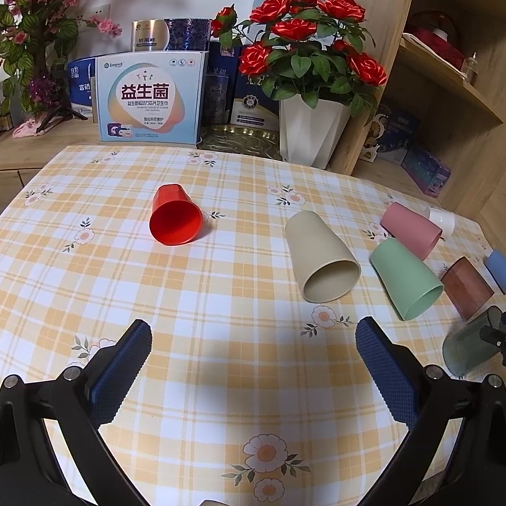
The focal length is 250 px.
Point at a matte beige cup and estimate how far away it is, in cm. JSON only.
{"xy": [322, 257], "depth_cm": 25.6}
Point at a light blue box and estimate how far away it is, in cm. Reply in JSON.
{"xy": [149, 97], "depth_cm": 48.4}
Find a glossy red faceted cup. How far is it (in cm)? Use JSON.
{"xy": [175, 219], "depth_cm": 33.2}
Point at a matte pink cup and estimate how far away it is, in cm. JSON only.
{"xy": [411, 229], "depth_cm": 37.0}
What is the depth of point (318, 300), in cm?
29.1
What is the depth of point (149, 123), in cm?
53.4
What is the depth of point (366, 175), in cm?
64.7
